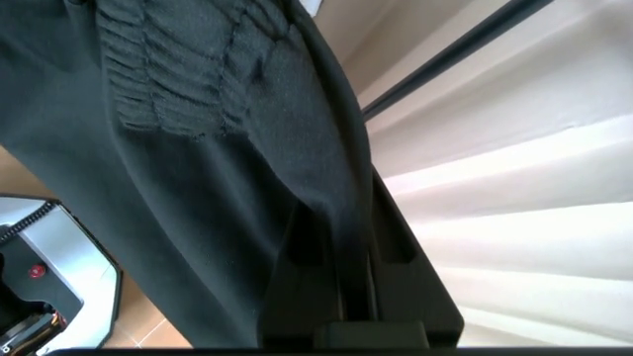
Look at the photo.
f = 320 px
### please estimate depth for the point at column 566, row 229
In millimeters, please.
585 millimeters.

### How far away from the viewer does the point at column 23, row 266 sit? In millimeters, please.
730 millimeters.

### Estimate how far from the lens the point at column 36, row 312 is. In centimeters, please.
76.1 centimeters.

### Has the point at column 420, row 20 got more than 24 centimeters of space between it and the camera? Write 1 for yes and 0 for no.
1

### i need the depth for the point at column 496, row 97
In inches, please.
21.9 inches.

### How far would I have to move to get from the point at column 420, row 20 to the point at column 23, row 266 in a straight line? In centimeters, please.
99.6 centimeters.

